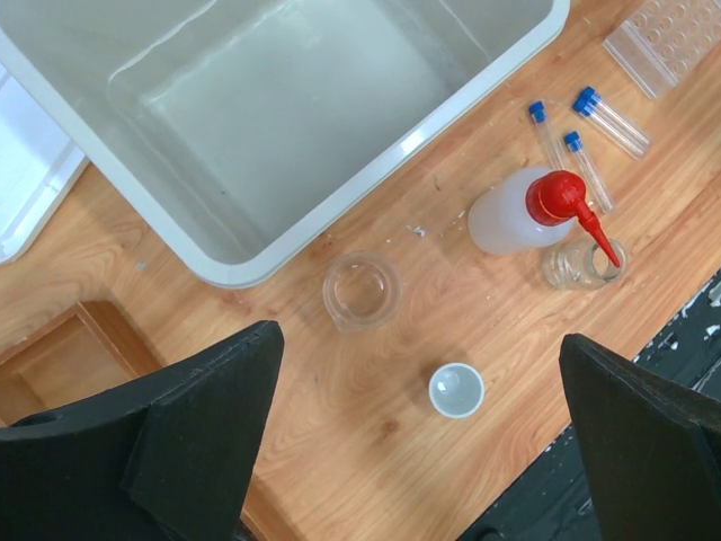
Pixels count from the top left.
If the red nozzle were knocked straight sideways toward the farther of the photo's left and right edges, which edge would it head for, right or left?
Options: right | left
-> left
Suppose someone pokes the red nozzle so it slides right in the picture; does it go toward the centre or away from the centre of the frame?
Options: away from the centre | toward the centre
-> away from the centre
